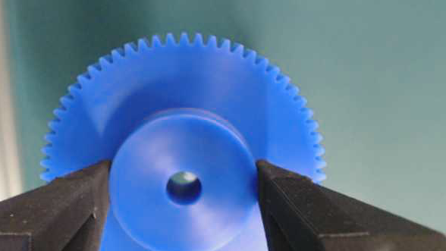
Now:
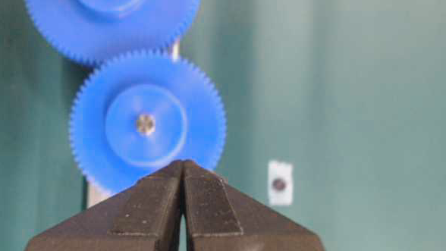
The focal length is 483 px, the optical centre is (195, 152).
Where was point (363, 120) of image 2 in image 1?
[328, 31]
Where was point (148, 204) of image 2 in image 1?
on the gripper
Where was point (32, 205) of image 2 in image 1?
out of view
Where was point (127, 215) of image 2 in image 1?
on the gripper
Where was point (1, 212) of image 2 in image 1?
out of view
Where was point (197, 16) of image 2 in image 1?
out of view
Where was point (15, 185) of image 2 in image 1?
out of view
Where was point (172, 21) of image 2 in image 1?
out of view
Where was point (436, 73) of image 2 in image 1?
out of view
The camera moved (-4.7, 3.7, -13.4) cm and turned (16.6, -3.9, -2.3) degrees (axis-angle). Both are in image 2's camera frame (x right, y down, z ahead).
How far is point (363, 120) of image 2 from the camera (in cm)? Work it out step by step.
Same point in image 1: (328, 31)
Lens distortion: small
With the camera's turn undone = (328, 31) rotated by (-16.6, 3.9, 2.3) degrees = (362, 178)
Disparity in y = 178 - 120 = 58 px
Pixels from centre = 178 - 152 = 26 px
Depth = (focal length * move down - pixels from centre * move ahead) / disparity = (483 * 3.7 - 26 * (-13.4)) / 58 = (1787.1 - (-348.4)) / 58 = 2135.5 / 58 = 36.8 cm
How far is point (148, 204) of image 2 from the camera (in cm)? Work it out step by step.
Same point in image 1: it moves with the camera, so can't triangulate
Depth ≈ 11.7 cm
